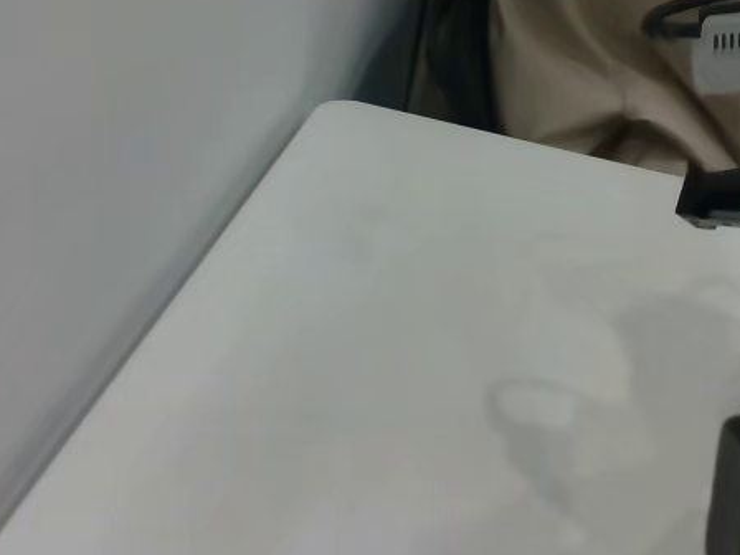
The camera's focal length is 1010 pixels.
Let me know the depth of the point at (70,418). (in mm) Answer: Its depth is about 500 mm.
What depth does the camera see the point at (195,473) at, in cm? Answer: The camera is 47.2 cm from the point at (195,473).
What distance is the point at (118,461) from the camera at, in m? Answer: 0.472 m.
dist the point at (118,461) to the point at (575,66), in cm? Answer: Approximately 51.9 cm.
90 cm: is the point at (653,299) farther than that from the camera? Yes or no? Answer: No.
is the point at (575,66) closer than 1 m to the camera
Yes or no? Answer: Yes.
